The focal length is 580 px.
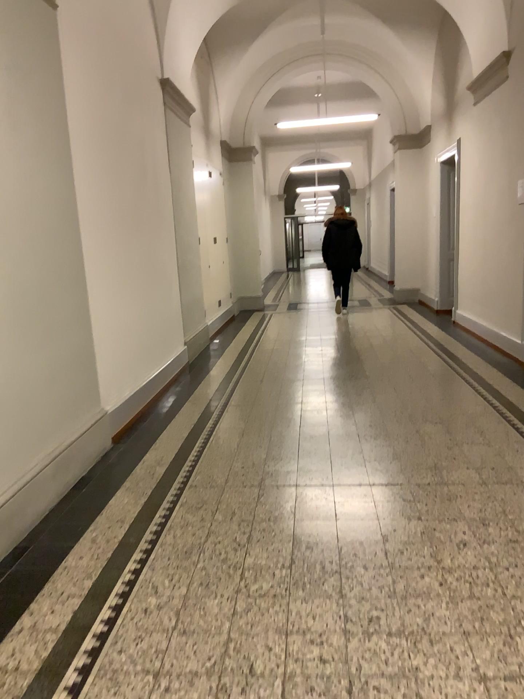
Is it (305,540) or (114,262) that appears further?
(114,262)

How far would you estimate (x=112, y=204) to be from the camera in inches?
169

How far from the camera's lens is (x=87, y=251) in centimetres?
384

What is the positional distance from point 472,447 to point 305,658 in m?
2.13

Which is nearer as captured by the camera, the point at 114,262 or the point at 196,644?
the point at 196,644

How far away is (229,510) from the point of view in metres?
2.92

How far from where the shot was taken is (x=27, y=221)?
9.81ft

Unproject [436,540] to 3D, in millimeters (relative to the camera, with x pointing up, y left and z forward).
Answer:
(-874, -773, 2555)

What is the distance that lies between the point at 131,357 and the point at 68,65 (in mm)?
2133

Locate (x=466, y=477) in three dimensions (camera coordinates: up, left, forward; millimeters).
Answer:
(-746, -1130, 3188)

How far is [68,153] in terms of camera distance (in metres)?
3.63

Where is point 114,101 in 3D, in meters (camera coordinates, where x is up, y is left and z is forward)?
(1.79, 1.09, 4.33)

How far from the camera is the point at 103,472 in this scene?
136 inches

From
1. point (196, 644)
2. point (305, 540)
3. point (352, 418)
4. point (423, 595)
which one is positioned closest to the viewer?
point (196, 644)

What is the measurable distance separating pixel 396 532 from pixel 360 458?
0.89 metres

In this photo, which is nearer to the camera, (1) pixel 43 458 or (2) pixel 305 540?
(2) pixel 305 540

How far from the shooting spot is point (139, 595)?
225cm

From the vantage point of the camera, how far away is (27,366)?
2.93 metres

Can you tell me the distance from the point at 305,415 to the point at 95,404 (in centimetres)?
153

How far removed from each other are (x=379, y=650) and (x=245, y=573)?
25.8 inches

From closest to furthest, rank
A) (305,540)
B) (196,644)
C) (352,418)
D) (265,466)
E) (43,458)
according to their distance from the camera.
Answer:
(196,644) < (305,540) < (43,458) < (265,466) < (352,418)

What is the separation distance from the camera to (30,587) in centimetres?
232

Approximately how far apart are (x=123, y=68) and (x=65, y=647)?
398cm
